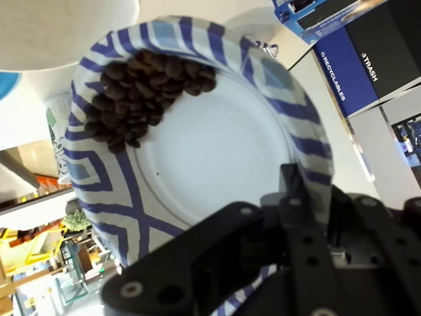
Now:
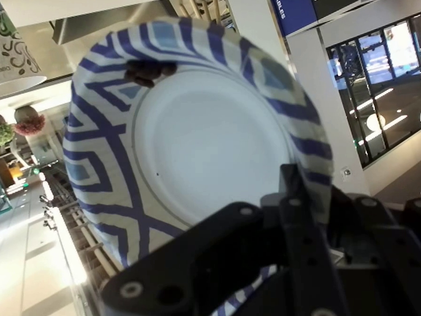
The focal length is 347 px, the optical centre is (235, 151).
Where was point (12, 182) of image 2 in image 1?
[91, 267]
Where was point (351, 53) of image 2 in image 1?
[420, 129]
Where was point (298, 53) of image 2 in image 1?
[362, 132]
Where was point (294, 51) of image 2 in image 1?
[357, 131]
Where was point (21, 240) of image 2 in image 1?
out of view
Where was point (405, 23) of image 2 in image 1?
out of view
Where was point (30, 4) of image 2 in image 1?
hidden
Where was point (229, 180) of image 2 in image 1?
moved
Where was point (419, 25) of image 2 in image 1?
out of view
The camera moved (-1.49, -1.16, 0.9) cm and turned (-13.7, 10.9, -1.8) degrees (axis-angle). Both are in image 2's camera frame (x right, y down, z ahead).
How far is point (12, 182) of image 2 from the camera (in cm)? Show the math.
Match in image 1: (91, 267)
Lens distortion: small
Corrected for the turn = (91, 267) rotated by (13.7, -10.9, 1.8) degrees = (13, 181)
Shift in x = 13 - 12 = 1 px, too small to triangulate
Depth by eye ~ 562.0 cm
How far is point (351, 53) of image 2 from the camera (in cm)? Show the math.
Match in image 1: (420, 129)
Lens distortion: small
Corrected for the turn = (420, 129) rotated by (13.7, -10.9, 1.8) degrees = (349, 52)
Shift in x = 349 - 351 = -2 px, too small to triangulate
Depth by eye ~ 394.4 cm
